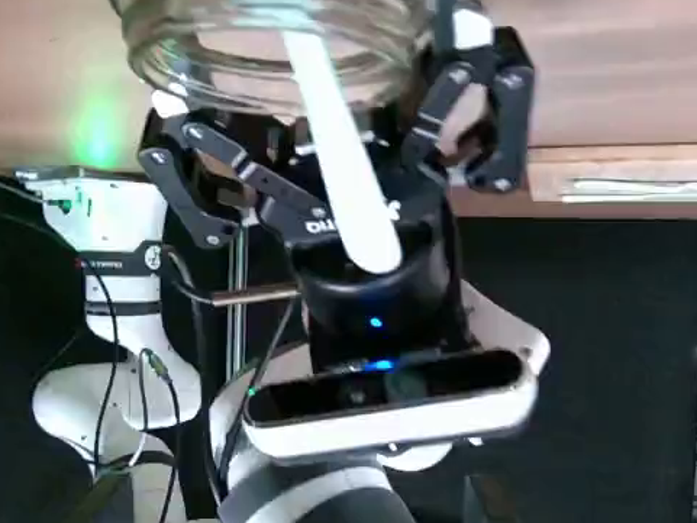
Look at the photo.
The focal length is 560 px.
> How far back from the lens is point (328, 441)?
22.1 cm
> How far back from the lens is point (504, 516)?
11.2 cm
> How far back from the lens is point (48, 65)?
35.0 cm
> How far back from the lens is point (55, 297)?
85.8 cm
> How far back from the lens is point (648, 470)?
121.6 cm
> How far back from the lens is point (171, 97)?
18.8 cm
